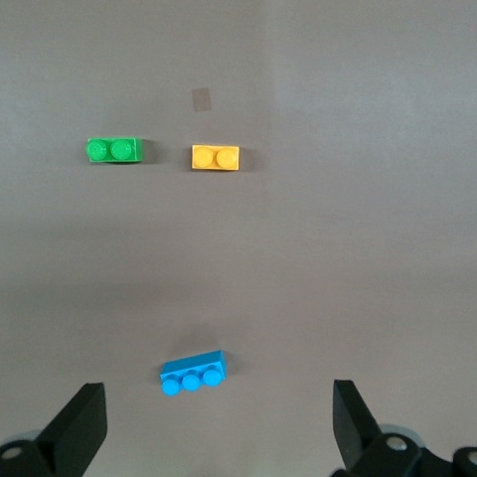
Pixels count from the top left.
1. Suppose the green brick at 104,149 were carried across to the other side of the gripper. Would the gripper then be to the right of it, as the camera sees it?
No
2. If you rotated the image a half turn, which side of the green brick at 104,149 would the yellow block at 215,158 be on, left or right?
Left
